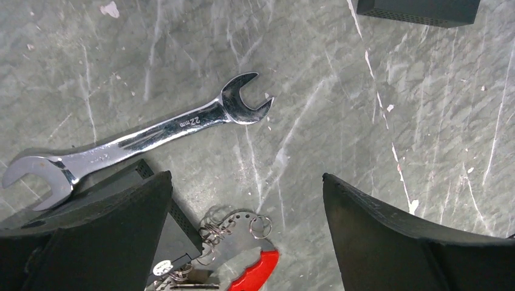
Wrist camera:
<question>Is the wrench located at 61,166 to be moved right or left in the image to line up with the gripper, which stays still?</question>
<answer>Right</answer>
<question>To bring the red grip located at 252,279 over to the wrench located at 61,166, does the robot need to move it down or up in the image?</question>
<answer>Up</answer>
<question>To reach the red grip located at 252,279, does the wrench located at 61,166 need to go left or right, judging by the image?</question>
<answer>Right</answer>
